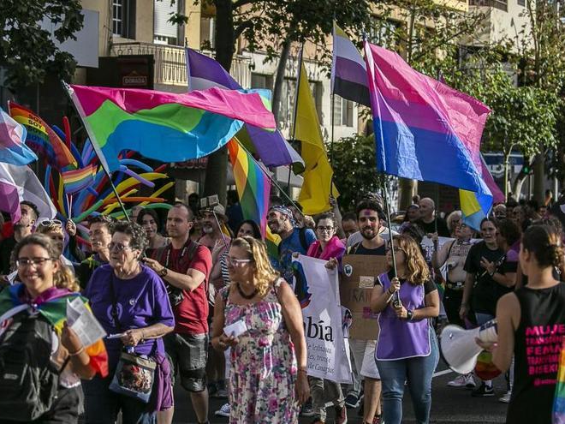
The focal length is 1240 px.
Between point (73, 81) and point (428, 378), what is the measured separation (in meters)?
16.4

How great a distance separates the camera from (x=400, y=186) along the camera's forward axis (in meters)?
34.4

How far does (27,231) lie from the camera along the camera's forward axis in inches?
419

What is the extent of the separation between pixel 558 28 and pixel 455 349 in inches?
1139

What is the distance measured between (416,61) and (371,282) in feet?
60.0

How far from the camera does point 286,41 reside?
68.5 feet

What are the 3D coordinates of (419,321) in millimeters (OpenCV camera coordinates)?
(966, 776, 8791)

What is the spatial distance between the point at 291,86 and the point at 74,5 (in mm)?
17744

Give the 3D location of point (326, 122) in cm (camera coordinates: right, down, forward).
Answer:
(126, -257, 3541)

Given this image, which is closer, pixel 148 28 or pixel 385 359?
pixel 385 359

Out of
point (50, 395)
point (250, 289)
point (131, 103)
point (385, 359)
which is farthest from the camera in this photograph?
point (131, 103)

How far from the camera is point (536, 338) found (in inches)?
229

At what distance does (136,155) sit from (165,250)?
34.9ft

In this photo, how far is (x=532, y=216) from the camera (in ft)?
65.5

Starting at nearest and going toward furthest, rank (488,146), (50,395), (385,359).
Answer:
(50,395)
(385,359)
(488,146)

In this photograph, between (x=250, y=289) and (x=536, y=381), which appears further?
(x=250, y=289)

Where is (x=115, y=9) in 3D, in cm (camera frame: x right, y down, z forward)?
(-361, -438, 2674)

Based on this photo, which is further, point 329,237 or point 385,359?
point 329,237

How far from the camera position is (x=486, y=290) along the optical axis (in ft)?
37.3

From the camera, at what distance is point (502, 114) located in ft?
95.6

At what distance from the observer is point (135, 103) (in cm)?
1033

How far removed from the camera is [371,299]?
9.15 m

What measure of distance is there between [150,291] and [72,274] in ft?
4.13
